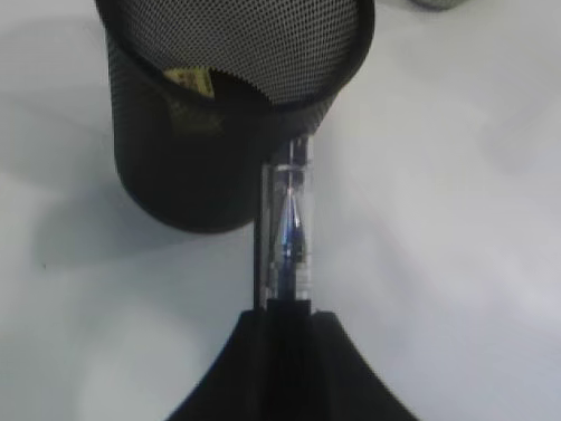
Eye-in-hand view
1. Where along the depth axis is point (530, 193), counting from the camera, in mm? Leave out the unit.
296
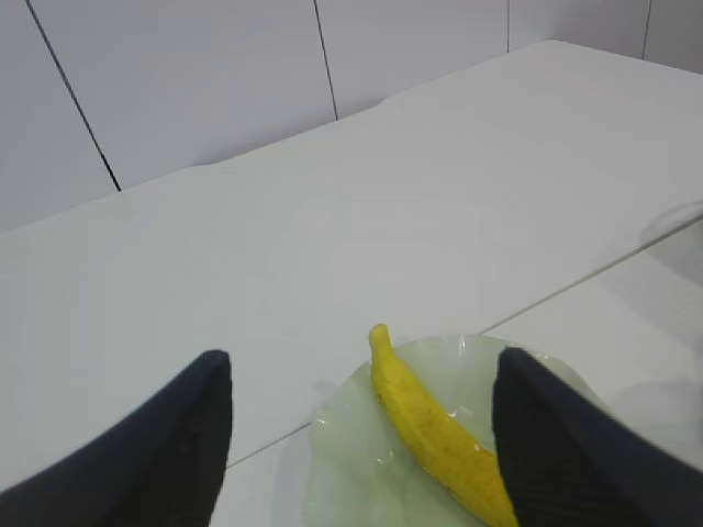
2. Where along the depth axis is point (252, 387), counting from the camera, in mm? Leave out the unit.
516
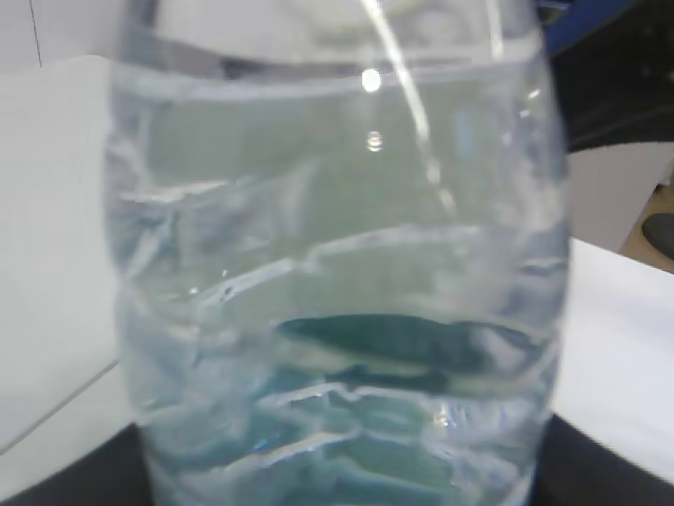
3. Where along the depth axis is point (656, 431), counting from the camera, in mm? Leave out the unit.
444
